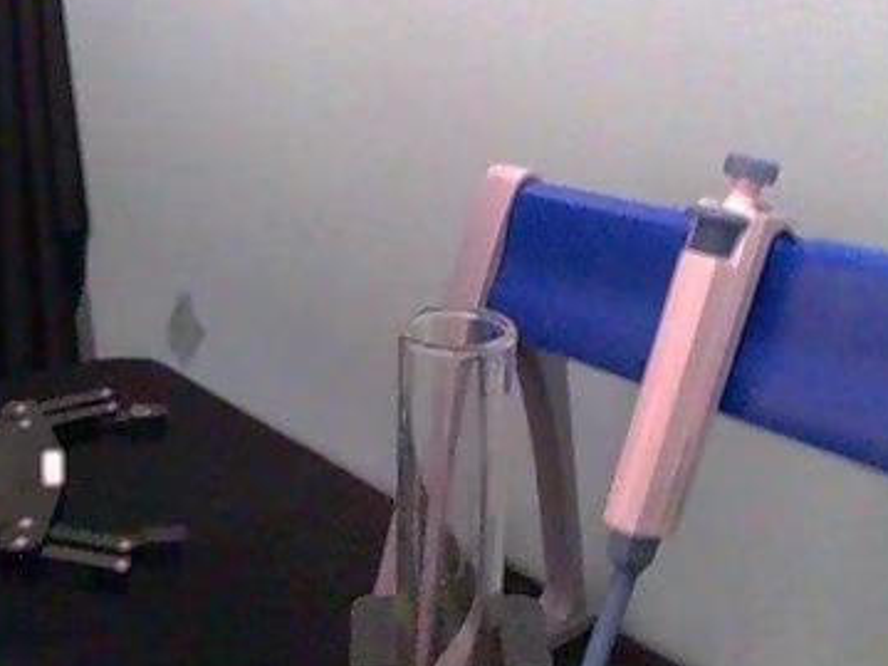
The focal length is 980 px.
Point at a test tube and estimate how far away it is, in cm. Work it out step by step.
Location: (448, 540)
Edge pixels: (398, 566), (499, 567)
Apparent span = √((499 - 398)² + (567 - 566)²) = 101 px
True span ≈ 1.4 cm
Distance = focal length · true span / apparent span = 980 · 1.4 / 101 = 13.6 cm
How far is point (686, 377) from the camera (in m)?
0.330
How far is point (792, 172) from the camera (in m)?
0.444
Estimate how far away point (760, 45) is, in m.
0.445
